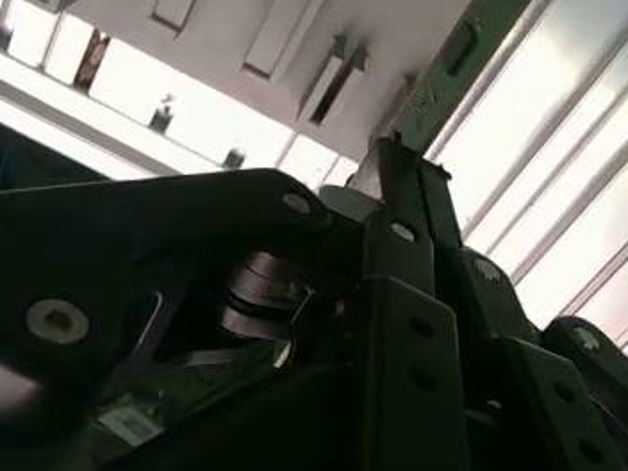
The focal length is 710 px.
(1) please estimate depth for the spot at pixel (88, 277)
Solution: about 8.3 centimetres
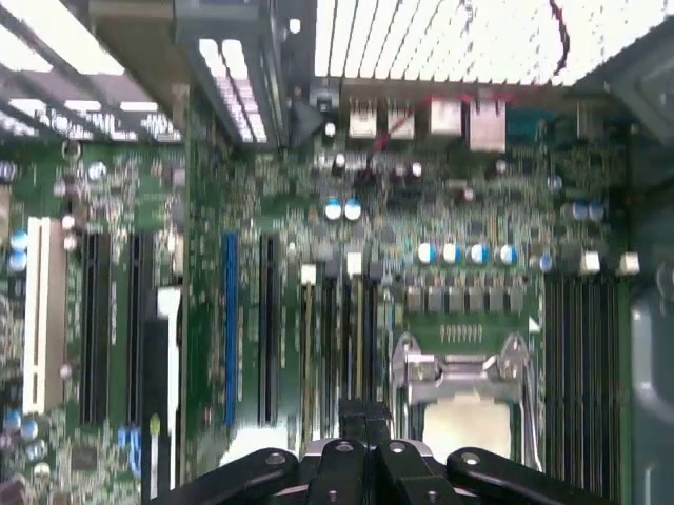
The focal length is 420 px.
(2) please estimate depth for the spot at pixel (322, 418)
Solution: about 20.2 centimetres
